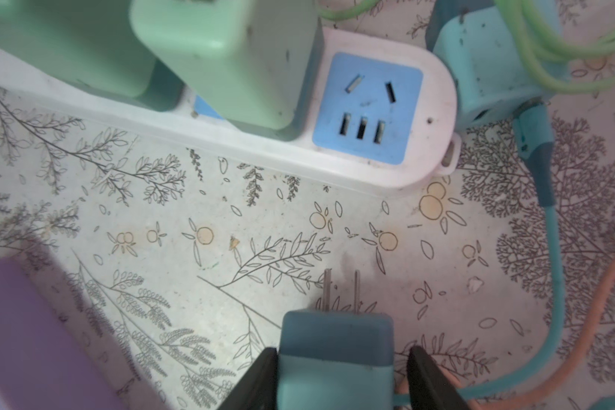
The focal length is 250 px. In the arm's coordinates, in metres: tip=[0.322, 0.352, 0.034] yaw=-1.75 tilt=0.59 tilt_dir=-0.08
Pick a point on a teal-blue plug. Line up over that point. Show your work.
Teal-blue plug: at (333, 382)
Spot straight below the gripper: (344, 364)
Gap right in the image ≈ -0.003 m
Gap up in the image ≈ -0.001 m
Image right, in the arm's axes = (cos(yaw), sin(yaw)) = (cos(-1.75), sin(-1.75)) = (-0.178, -0.984)
Image up, in the arm's axes = (-sin(yaw), cos(yaw)) = (0.984, -0.178)
Move = gap right * image right + gap up * image up = -0.003 * (-0.178, -0.984) + (-0.001) * (0.984, -0.178) = (0.000, 0.003) m
Goal = tip + move = (0.322, 0.352) + (0.000, 0.003) = (0.322, 0.355) m
Distance to move = sqrt(0.000^2 + 0.003^2) = 0.003 m
Lined up already (within 0.02 m)? 0.003 < 0.02, so yes
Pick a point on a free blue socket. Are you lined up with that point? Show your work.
Free blue socket: at (367, 107)
Spot straight below the gripper: (344, 364)
Gap right in the image ≈ 0.008 m
Gap up in the image ≈ 0.088 m
Image right, in the arm's axes = (cos(yaw), sin(yaw)) = (cos(-1.75), sin(-1.75)) = (-0.178, -0.984)
Image up, in the arm's axes = (-sin(yaw), cos(yaw)) = (0.984, -0.178)
Move = gap right * image right + gap up * image up = 0.008 * (-0.178, -0.984) + 0.088 * (0.984, -0.178) = (0.085, -0.024) m
Goal = tip + move = (0.322, 0.352) + (0.085, -0.024) = (0.407, 0.328) m
Distance to move = sqrt(0.085^2 + (-0.024)^2) = 0.088 m
Lined up (within 0.02 m)? 0.088 >= 0.02, so no
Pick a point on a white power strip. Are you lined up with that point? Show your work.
White power strip: at (259, 144)
Spot straight below the gripper: (344, 364)
Gap right in the image ≈ -0.032 m
Gap up in the image ≈ 0.076 m
Image right, in the arm's axes = (cos(yaw), sin(yaw)) = (cos(-1.75), sin(-1.75)) = (-0.178, -0.984)
Image up, in the arm's axes = (-sin(yaw), cos(yaw)) = (0.984, -0.178)
Move = gap right * image right + gap up * image up = -0.032 * (-0.178, -0.984) + 0.076 * (0.984, -0.178) = (0.080, 0.018) m
Goal = tip + move = (0.322, 0.352) + (0.080, 0.018) = (0.402, 0.370) m
Distance to move = sqrt(0.080^2 + 0.018^2) = 0.082 m
Lined up (within 0.02 m)? 0.082 >= 0.02, so no
